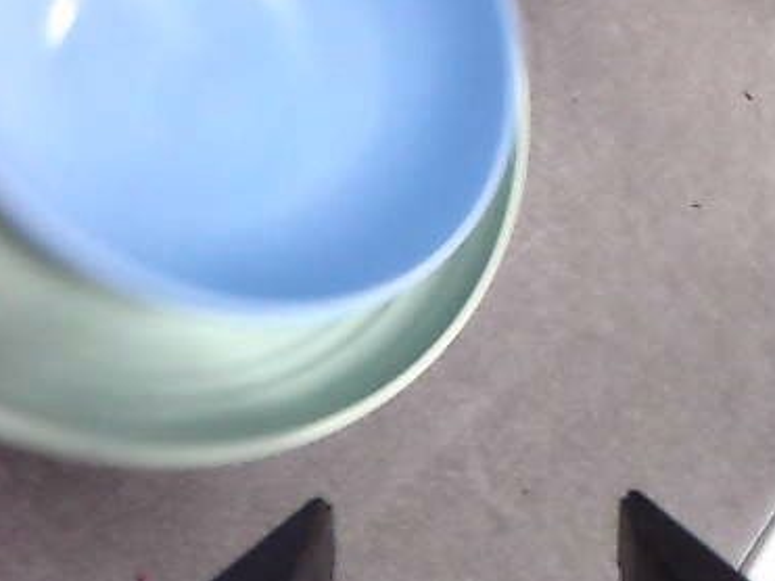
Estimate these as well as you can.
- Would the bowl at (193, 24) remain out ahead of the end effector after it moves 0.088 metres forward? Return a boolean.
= True
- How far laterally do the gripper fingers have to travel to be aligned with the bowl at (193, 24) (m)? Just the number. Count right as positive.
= -0.082
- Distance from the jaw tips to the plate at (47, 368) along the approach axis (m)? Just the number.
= 0.104
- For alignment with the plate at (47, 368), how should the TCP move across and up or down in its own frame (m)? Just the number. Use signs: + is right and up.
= (-0.105, -0.026)
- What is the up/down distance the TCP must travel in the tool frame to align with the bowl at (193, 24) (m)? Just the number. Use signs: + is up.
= 0.049
